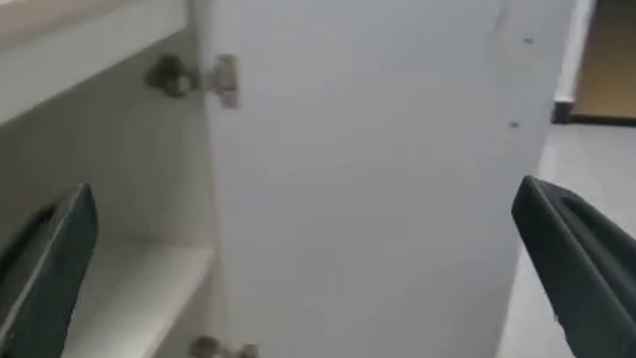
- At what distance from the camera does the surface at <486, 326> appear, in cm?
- About 75.7 centimetres from the camera.
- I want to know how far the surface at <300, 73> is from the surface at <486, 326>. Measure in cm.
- I'd say 41.3 centimetres.
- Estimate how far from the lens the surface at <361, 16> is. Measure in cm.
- Maybe 59.9 centimetres.
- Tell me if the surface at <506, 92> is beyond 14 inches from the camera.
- Yes.
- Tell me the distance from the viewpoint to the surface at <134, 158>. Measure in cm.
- The surface at <134, 158> sits about 67.2 centimetres away.
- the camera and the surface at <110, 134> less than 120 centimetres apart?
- Yes.
